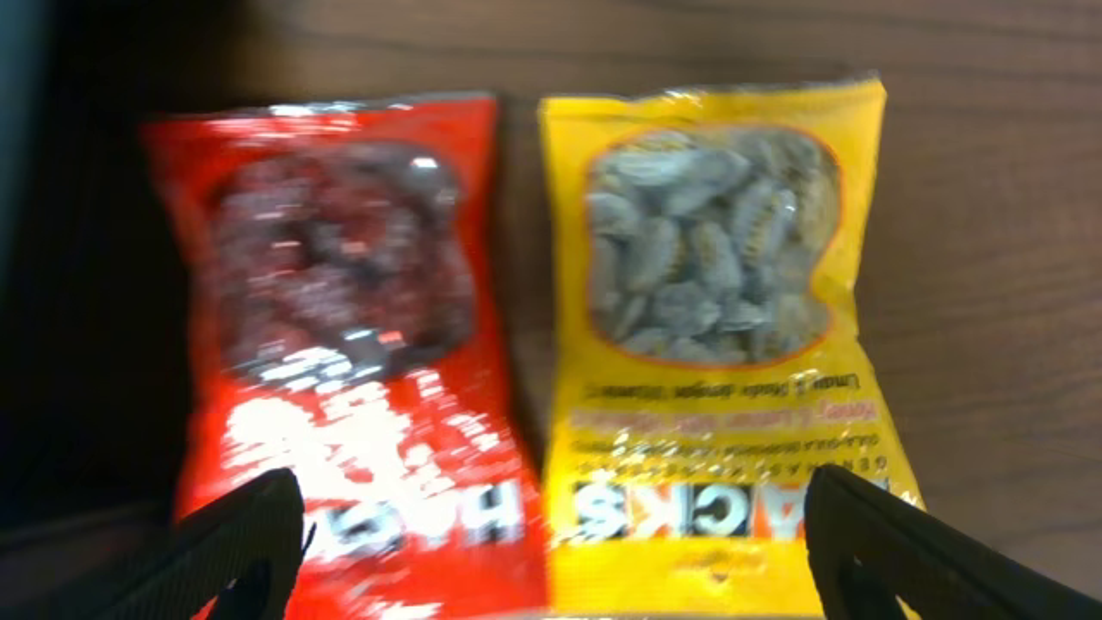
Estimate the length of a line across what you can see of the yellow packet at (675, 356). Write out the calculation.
True span ≈ 8.8 cm
Endpoints: (560, 363), (858, 345)
Span in the image = sqrt((858 - 560)^2 + (363 - 345)^2) = 299 px
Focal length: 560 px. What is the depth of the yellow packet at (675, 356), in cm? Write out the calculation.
Depth = focal length * true span / span in the image = 560 * 8.8 / 299 = 16.5 cm
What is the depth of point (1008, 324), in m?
0.191
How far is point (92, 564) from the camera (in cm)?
14.5
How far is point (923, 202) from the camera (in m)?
0.199
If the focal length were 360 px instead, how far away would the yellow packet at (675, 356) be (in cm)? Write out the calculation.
Depth = focal length * true span / span in the image = 360 * 8.8 / 299 = 10.6 cm
